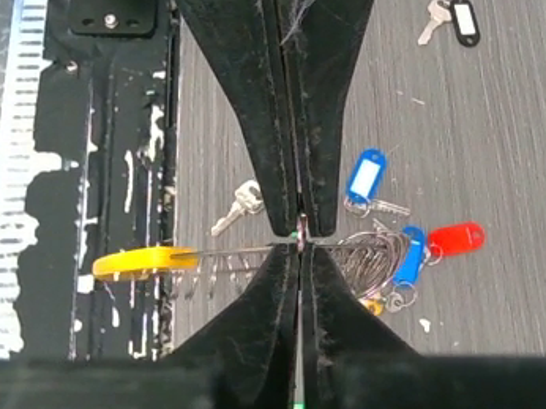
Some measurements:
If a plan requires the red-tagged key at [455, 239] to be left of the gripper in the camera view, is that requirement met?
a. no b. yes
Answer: a.
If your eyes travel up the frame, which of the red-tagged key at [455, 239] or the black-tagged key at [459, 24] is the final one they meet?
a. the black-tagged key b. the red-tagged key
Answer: a.
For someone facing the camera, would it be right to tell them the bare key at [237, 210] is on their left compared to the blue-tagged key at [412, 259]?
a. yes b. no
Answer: b.
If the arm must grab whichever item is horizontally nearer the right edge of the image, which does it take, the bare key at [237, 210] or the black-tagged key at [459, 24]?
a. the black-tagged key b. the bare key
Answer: a.
